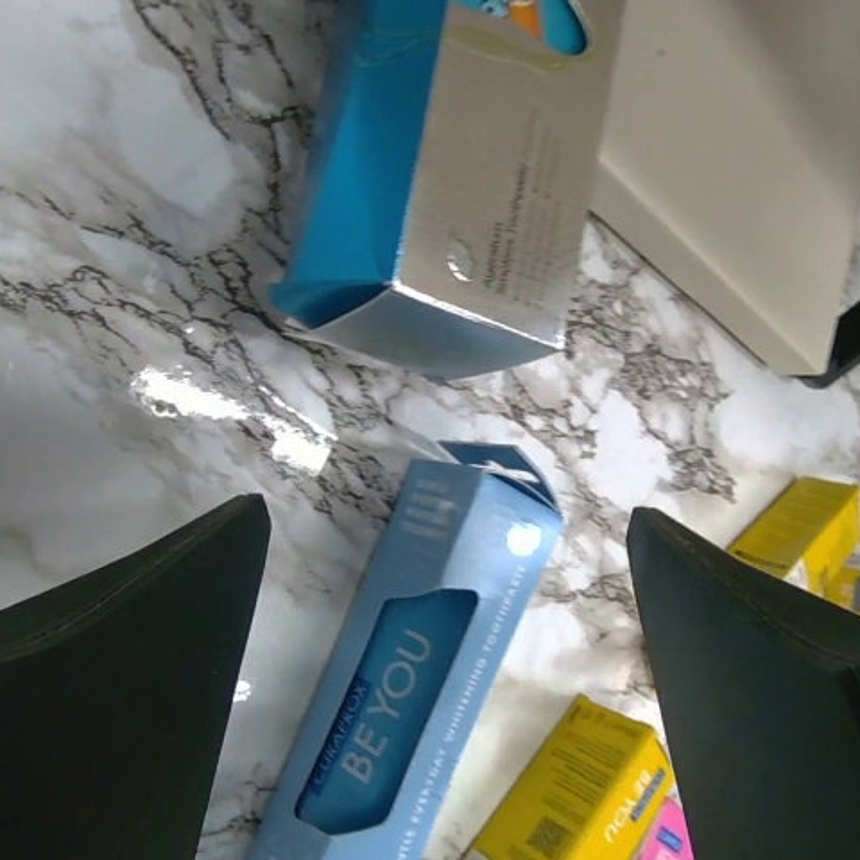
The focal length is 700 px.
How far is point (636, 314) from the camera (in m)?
0.286
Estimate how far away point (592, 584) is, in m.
0.288
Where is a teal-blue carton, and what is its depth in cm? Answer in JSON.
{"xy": [464, 545], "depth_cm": 18.4}
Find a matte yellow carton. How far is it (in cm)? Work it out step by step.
Location: (808, 533)
Endpoints: (772, 504), (847, 558)
Size in pixels = sqrt((847 - 772)**2 + (558 - 504)**2) = 92 px
Real size ~ 4.8 cm
Depth = focal length * real size / size in pixels = 700 * 4.8 / 92 = 36.5 cm
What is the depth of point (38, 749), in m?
0.075
